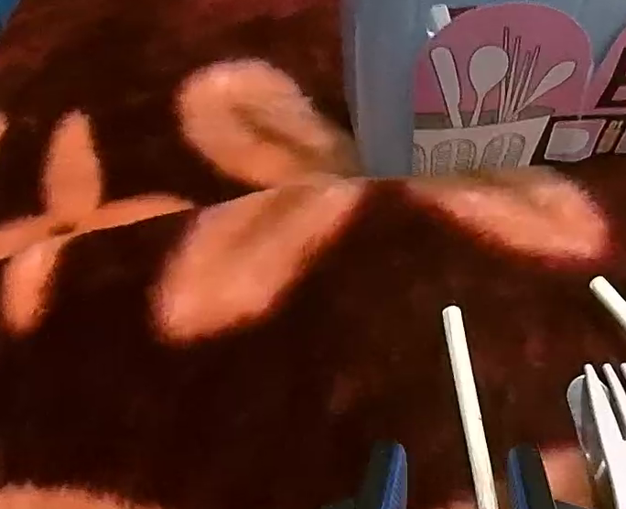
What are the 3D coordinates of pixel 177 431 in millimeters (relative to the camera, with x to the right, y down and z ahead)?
(-37, 44, 138)

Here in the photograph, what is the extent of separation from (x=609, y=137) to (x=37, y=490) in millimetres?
206

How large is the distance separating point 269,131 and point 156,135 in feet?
0.147

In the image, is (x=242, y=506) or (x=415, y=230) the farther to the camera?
(x=415, y=230)

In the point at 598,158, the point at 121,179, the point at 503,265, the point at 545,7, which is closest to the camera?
the point at 545,7

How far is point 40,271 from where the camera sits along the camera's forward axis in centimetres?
17.5

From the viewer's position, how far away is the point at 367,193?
17.2 cm

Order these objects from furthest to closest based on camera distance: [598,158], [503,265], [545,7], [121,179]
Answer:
[121,179], [598,158], [503,265], [545,7]

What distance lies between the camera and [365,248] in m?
0.160

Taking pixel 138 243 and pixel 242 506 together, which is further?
pixel 138 243

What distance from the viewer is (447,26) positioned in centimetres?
12.9

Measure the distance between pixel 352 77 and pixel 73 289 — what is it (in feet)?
0.361

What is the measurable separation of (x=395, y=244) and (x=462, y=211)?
0.94 inches

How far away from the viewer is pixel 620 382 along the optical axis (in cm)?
11.9

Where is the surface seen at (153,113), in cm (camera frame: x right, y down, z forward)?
(-6.6, -5.6, 21.7)

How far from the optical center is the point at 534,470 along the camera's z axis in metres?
0.096

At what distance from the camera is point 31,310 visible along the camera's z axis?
0.546ft

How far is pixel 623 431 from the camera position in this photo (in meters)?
0.111

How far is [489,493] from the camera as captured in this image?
0.115m

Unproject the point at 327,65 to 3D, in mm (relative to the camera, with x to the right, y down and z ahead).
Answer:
(3, -75, 218)

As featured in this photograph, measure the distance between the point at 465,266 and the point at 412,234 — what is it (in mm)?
19

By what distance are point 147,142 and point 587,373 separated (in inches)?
6.92

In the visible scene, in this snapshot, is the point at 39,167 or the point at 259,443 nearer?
the point at 259,443
